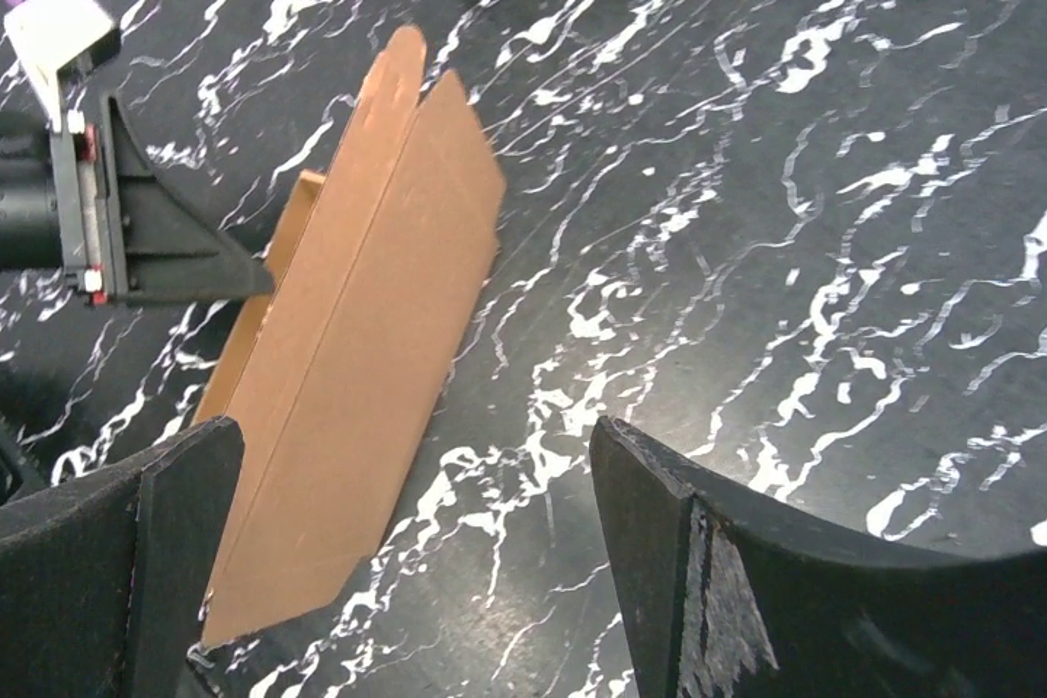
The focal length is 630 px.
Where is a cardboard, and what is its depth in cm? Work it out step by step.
Location: (333, 364)
Edges: (223, 643), (450, 71)
Size in pixels = √((450 - 223)² + (643 - 71)²) = 615 px
Real size ≈ 25.7 cm
Distance from the camera = focal length × real size / size in pixels = 630 × 25.7 / 615 = 26.3 cm
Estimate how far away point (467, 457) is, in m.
0.38
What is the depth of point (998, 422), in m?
0.32
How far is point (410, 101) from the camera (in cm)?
24.0
